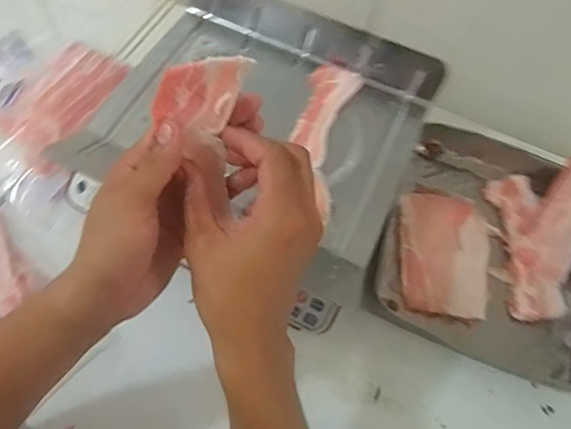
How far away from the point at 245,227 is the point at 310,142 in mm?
301

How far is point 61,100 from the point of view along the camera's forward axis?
647 millimetres

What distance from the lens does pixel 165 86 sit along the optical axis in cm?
29.9

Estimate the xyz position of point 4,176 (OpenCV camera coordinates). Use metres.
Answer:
(-0.367, -0.049, 0.593)

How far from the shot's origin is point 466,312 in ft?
2.089

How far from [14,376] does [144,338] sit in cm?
22.5

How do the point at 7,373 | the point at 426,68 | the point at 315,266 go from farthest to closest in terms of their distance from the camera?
the point at 426,68 → the point at 315,266 → the point at 7,373

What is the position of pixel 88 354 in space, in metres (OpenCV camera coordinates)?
(-0.216, 0.153, 0.528)

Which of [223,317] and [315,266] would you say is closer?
[223,317]

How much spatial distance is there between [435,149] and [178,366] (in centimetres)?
46.0

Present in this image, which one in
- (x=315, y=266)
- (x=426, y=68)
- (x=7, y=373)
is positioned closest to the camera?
(x=7, y=373)

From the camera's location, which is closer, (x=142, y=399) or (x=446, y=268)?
(x=142, y=399)

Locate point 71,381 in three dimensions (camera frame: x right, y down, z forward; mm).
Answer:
(-232, 180, 517)

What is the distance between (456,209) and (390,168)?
155mm

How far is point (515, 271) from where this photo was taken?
681 millimetres

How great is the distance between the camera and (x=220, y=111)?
32.5 centimetres

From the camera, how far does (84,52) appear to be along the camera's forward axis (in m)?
0.695

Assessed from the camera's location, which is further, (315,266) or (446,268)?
(446,268)

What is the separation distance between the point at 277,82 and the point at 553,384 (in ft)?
1.511

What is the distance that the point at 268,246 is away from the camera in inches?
11.79

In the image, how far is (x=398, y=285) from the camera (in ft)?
2.121

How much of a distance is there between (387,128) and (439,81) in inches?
3.33

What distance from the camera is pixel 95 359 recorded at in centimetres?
52.8
